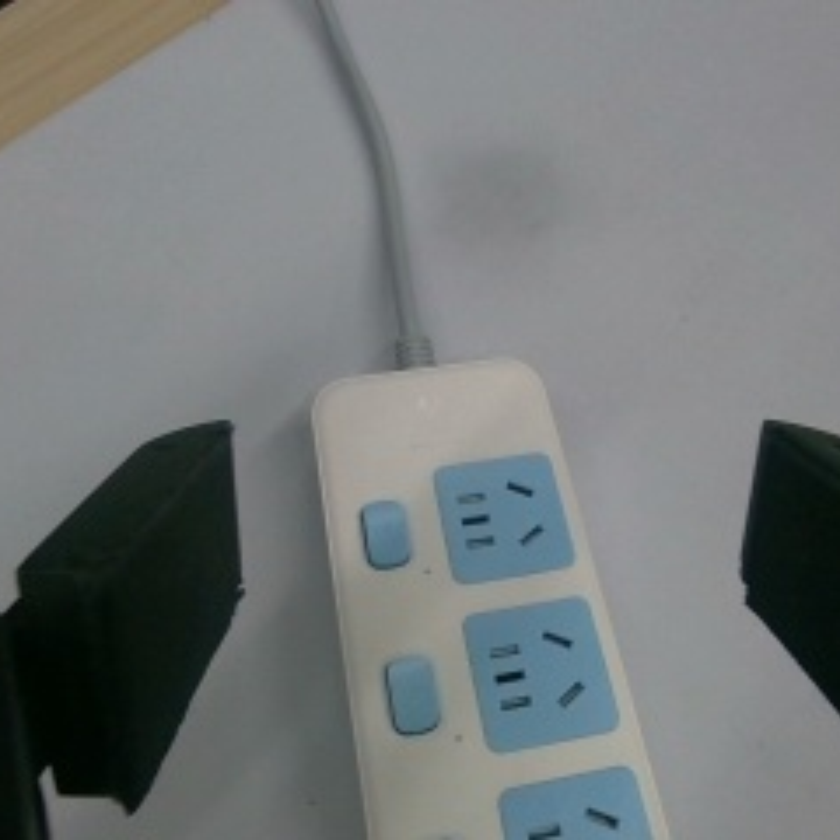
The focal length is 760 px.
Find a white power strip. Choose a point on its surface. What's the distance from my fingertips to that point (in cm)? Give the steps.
Where the fingertips would meet: at (488, 470), depth ≈ 11.4 cm
White power strip: at (488, 687), depth ≈ 19.1 cm
Ahead = object depth − fingertip depth = 19.1 − 11.4 = 7.7 cm
Right of the fingertips ≈ 0.7 cm
Down from the fingertips ≈ 6.0 cm
Straight-line distance = √(ahead² + right² + down²) = √(7.7² + 0.7² + 6.0²) = 9.8 cm
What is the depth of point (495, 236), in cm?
28.8
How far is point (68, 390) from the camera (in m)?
0.25
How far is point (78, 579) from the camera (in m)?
0.07
